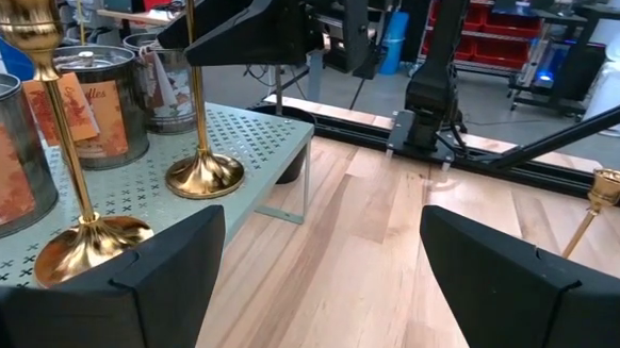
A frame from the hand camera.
How do I reposition the tool tip sideways and up or down so it's aimed at the metal tin at <101, 65>?
A. left 169 millimeters, up 36 millimeters
B. right 169 millimeters, up 36 millimeters
C. left 169 millimeters, down 36 millimeters
D. right 169 millimeters, down 36 millimeters
A
Depth to the metal tin at <101, 65>, please.
A. 281 millimeters
B. 149 millimeters
C. 79 millimeters
A
In this wrist-cam shot, is the can at <1, 178> on the left or the right side of the fingers?
A. right
B. left
B
What's the along-axis gap between the gripper tips and the can at <1, 178>?
A. 141 millimeters
B. 100 millimeters
B
